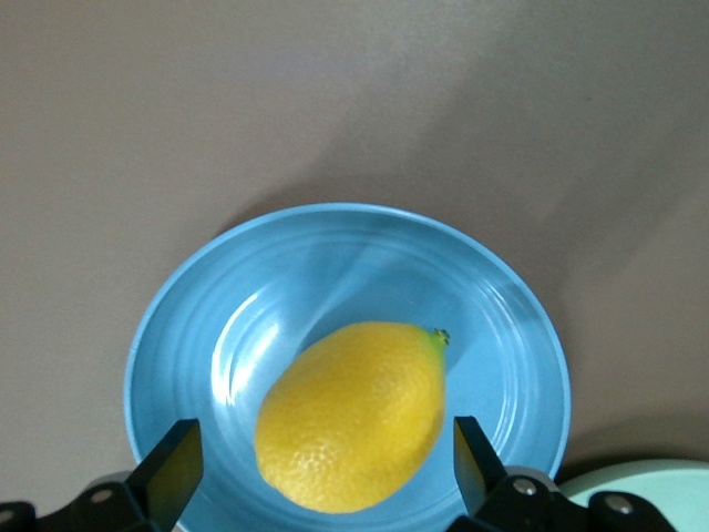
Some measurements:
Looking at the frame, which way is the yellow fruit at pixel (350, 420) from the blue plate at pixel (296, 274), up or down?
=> Down.
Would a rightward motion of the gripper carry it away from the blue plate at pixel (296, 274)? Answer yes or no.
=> Yes.
